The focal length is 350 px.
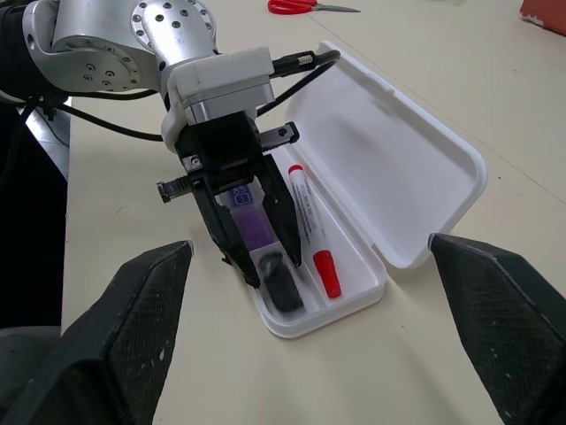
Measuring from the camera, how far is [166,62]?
22.1cm

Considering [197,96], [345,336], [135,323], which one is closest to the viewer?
[135,323]

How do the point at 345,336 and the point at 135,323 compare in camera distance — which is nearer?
the point at 135,323

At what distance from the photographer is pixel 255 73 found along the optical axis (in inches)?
6.66

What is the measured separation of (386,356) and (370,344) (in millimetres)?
11

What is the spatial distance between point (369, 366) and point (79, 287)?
199 millimetres

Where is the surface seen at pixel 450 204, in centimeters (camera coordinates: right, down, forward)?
(10.0, -0.5, 20.3)

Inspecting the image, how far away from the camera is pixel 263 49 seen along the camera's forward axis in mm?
169

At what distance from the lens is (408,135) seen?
226 mm

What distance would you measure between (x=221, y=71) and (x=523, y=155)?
12.27 inches

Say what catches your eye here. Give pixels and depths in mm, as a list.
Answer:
- purple marker (249, 222): 257 mm
- red marker (311, 228): 263 mm

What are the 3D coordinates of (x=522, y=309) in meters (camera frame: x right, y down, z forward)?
(0.045, 0.018, 0.065)

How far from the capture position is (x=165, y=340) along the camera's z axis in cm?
8.1

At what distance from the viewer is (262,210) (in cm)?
26.4

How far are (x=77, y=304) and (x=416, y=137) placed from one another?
248 mm

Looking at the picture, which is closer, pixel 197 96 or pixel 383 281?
pixel 197 96

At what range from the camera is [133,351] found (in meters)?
0.064

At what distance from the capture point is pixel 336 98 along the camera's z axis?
0.924ft
